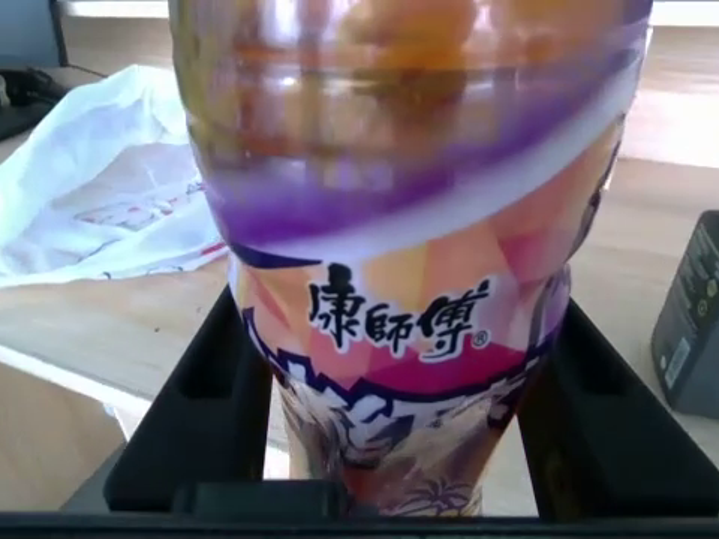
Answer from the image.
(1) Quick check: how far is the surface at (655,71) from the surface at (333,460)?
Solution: 58.6cm
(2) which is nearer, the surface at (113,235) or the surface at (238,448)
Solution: the surface at (238,448)
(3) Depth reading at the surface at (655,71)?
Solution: 52.1cm
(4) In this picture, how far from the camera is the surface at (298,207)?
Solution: 6.4cm
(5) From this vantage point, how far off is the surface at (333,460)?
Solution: 9.2cm
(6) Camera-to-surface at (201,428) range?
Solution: 7.6cm
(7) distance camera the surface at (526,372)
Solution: 8.4cm
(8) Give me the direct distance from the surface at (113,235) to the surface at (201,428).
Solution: 43.8cm
